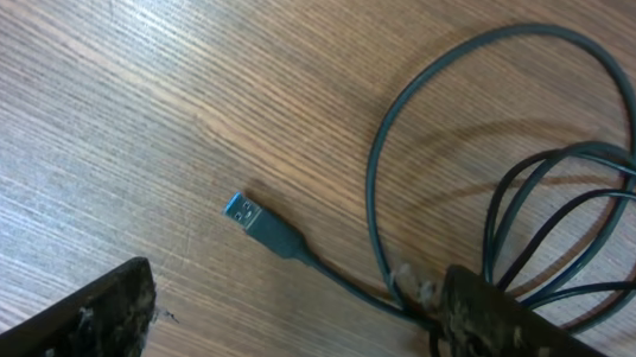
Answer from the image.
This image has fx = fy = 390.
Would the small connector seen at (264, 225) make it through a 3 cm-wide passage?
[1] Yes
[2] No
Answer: 1
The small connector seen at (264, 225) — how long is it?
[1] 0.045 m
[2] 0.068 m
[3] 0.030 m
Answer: 1
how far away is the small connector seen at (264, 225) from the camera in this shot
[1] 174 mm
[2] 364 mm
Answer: 1
